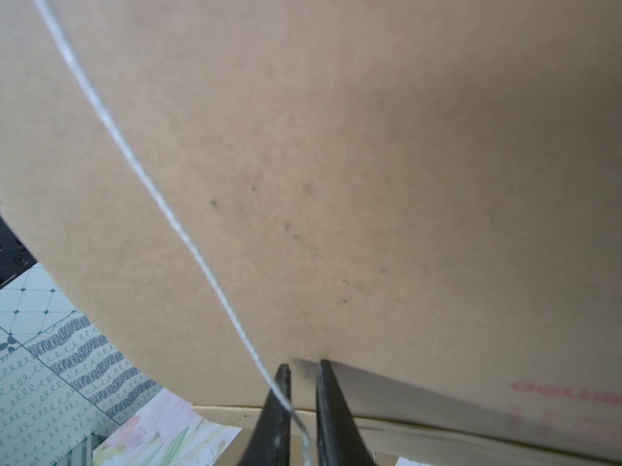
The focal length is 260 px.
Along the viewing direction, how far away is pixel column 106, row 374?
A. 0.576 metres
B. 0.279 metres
A. 0.576 metres

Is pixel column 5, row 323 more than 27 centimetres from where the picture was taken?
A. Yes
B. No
A. Yes

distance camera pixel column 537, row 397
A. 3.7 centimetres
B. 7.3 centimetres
B. 7.3 centimetres

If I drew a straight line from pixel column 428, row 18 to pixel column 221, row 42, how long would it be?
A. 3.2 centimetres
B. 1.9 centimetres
A. 3.2 centimetres

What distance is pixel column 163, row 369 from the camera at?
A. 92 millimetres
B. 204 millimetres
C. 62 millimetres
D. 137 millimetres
D. 137 millimetres

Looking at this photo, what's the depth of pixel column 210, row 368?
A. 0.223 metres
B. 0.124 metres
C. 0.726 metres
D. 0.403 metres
B. 0.124 metres

